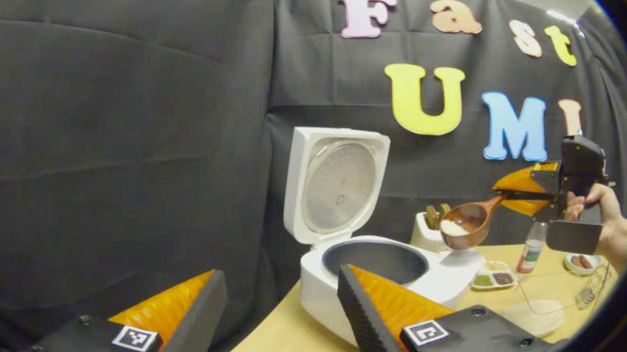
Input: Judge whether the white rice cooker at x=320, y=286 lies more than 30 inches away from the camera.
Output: no
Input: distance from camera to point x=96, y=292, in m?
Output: 0.432 meters
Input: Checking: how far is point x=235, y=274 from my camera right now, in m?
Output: 0.981 meters
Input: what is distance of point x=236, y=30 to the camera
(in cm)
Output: 86.2 centimeters
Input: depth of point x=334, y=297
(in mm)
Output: 382 millimeters
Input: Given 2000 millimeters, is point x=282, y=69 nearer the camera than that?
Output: yes
